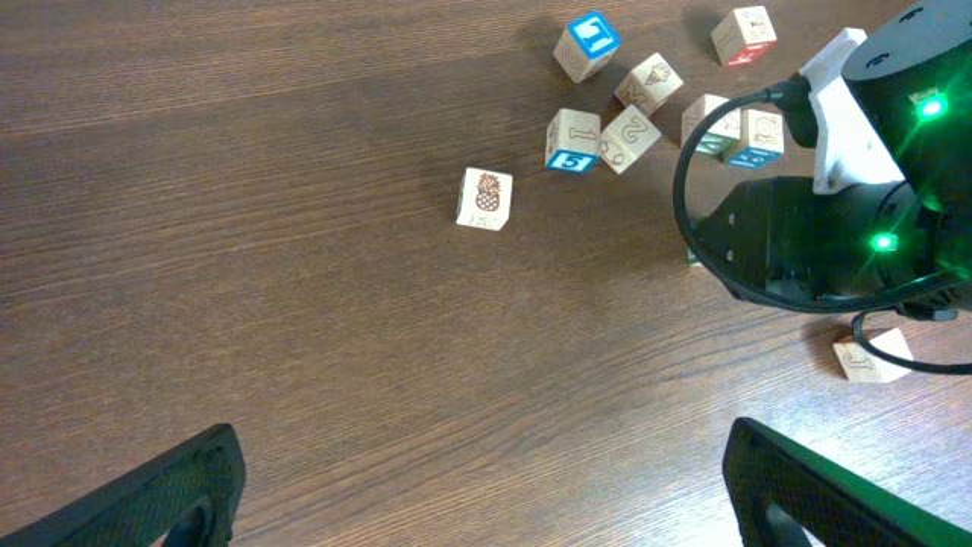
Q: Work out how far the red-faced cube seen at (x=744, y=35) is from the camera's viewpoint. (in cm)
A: Somewhere near 37.7 cm.
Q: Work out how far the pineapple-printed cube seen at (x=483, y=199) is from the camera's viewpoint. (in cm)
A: Somewhere near 31.1 cm.
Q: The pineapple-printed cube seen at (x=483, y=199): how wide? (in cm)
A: Just about 3.2 cm.
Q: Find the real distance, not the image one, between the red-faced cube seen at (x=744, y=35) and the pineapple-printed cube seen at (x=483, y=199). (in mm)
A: Around 252 mm.
